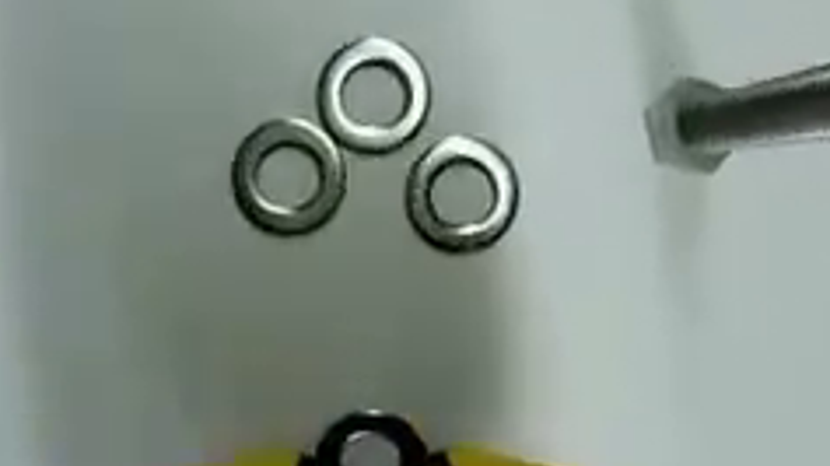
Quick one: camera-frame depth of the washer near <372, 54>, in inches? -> 5.1 in
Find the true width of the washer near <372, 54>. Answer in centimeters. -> 1.9 cm
